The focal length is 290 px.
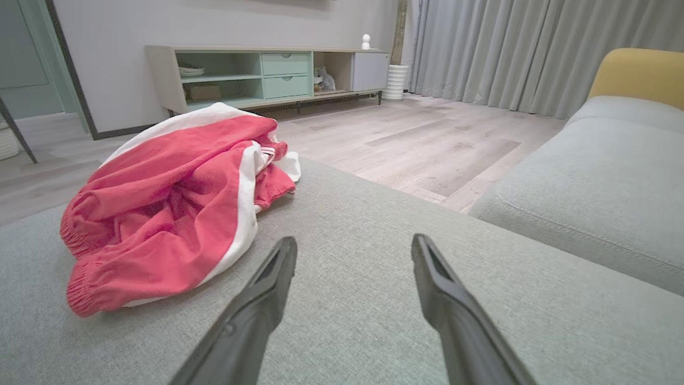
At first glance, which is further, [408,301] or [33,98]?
[33,98]

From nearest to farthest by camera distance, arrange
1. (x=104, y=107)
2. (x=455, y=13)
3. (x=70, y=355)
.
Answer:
(x=70, y=355) → (x=104, y=107) → (x=455, y=13)

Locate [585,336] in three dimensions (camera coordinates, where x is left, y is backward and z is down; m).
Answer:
(-0.171, -0.181, 0.100)

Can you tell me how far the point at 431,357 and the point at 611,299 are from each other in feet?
0.60

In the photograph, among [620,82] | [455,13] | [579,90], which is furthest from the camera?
[455,13]

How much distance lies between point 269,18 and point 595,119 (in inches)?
87.16

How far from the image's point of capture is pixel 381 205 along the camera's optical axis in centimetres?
36.0

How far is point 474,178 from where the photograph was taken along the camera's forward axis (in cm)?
140.1

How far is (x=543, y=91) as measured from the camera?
2.92 meters

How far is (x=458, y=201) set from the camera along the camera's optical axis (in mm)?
1170

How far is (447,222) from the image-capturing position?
0.33 metres

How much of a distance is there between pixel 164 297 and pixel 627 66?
113.62 inches

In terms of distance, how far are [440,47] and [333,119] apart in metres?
1.99

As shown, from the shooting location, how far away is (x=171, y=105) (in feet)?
6.02

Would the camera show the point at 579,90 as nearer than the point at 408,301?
No

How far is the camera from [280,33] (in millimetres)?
2411

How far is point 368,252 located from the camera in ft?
0.86

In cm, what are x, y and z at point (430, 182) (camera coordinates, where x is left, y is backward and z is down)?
(-41.9, -134.6, -4.8)

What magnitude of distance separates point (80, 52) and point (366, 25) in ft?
7.85

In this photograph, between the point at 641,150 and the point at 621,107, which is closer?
the point at 641,150

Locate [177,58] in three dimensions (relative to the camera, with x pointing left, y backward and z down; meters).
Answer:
(1.056, -1.930, -0.858)

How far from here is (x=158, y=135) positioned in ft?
1.02

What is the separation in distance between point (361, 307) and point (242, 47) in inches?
80.67
